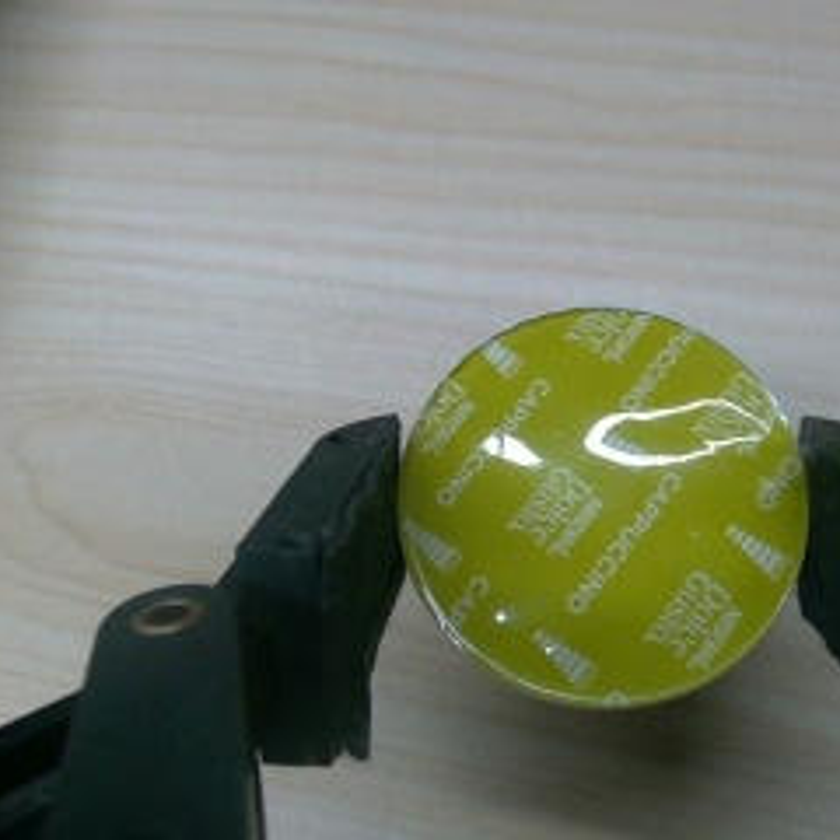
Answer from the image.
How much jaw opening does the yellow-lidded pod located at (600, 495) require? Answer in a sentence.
To grasp the yellow-lidded pod located at (600, 495), the gripper must open about 4.6 cm.
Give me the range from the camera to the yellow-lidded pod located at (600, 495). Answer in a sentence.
The yellow-lidded pod located at (600, 495) appears at a camera distance of 8.2 cm.
